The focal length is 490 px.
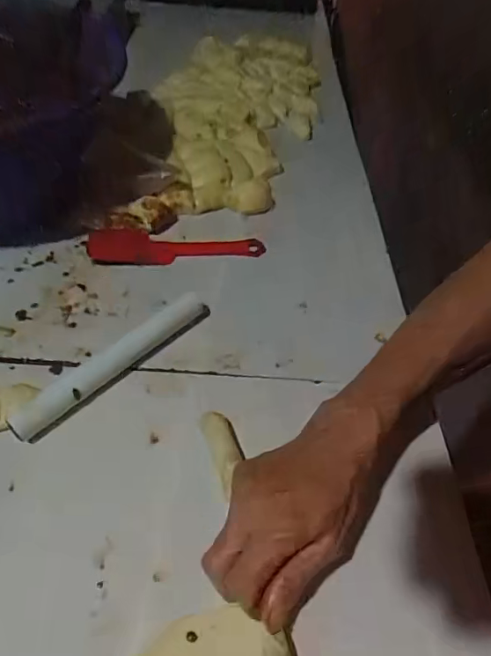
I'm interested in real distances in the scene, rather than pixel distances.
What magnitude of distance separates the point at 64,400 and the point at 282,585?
23.2 centimetres

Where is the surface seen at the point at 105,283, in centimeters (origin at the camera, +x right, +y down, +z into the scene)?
(-15.2, -4.8, 52.9)

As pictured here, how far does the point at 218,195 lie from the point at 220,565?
48.4cm

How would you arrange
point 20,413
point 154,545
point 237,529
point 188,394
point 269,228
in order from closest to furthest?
point 237,529 < point 154,545 < point 20,413 < point 188,394 < point 269,228

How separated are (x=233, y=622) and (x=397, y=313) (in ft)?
1.101

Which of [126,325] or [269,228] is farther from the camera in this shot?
[269,228]

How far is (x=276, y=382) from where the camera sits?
45.7 cm

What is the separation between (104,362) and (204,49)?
0.768 meters

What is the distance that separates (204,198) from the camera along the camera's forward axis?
2.126ft

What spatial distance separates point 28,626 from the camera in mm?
411

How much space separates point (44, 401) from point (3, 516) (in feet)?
0.439

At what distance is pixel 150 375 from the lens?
1.459 feet

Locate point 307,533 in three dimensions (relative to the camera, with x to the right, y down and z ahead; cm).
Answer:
(3.7, 12.3, 28.7)

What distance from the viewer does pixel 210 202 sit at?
0.651 meters

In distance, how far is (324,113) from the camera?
91.8 cm

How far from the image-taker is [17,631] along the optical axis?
407 mm

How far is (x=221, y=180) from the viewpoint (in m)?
0.676

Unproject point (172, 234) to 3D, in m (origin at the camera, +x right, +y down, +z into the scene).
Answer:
(-0.093, -0.116, 0.624)

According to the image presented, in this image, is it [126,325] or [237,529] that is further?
[126,325]

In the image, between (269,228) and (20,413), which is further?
(269,228)

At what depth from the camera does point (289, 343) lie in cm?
49.4

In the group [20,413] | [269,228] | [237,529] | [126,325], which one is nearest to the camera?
[237,529]

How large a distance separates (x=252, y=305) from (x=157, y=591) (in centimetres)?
30.1
